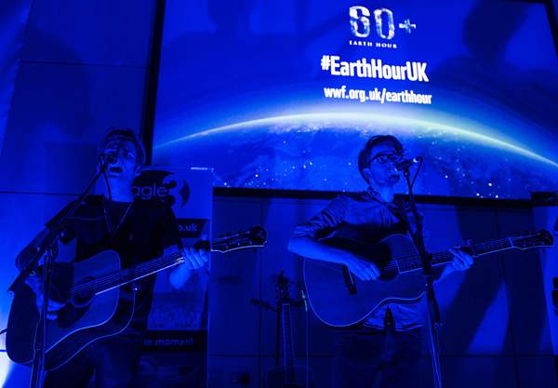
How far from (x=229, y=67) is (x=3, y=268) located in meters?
2.24

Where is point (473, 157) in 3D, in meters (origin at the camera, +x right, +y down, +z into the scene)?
(1.54, -0.29, 4.14)

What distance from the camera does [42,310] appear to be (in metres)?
2.10

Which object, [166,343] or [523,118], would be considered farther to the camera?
[523,118]

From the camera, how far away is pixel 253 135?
4047 millimetres

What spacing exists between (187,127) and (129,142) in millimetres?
972

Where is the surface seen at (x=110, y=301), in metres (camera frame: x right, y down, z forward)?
(-0.83, 0.53, 2.57)

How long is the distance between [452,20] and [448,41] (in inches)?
9.0

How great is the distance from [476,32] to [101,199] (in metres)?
3.48

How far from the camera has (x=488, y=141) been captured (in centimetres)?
421

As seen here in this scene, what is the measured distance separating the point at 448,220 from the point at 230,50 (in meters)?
2.20

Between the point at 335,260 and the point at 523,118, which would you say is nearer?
the point at 335,260

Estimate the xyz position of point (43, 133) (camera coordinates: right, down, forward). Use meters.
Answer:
(-1.79, -0.46, 3.98)

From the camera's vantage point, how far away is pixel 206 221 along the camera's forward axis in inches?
135

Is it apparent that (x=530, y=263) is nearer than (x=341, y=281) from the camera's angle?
No

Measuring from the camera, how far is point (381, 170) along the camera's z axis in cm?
299

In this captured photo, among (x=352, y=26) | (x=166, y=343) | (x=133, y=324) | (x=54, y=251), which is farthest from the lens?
(x=352, y=26)

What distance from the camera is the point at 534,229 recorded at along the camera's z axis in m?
3.03

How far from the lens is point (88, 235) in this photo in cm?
281

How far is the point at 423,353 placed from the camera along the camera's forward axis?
372 cm

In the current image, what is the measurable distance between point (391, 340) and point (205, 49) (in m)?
2.77

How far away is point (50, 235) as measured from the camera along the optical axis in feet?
7.07

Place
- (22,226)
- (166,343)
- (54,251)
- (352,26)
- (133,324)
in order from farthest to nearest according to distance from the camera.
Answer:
(352,26) > (22,226) > (166,343) > (133,324) > (54,251)
